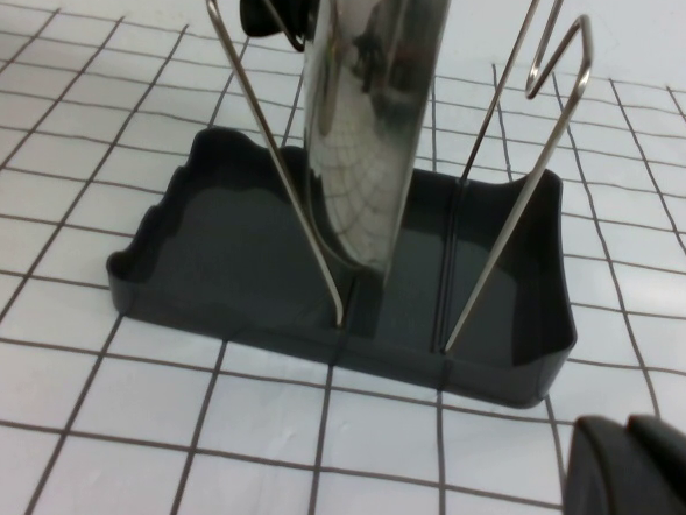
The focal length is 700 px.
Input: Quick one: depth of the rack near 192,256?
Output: Approximately 36.1 centimeters
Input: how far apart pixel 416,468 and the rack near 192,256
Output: Approximately 15.7 centimeters
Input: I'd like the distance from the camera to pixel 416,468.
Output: Approximately 28.3 centimeters
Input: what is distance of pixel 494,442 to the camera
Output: Approximately 29.8 centimeters
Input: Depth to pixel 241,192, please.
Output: Approximately 40.7 centimeters
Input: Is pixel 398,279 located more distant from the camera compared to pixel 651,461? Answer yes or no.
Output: Yes
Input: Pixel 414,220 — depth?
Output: Approximately 40.8 centimeters
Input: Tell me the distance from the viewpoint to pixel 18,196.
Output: Approximately 37.9 centimeters
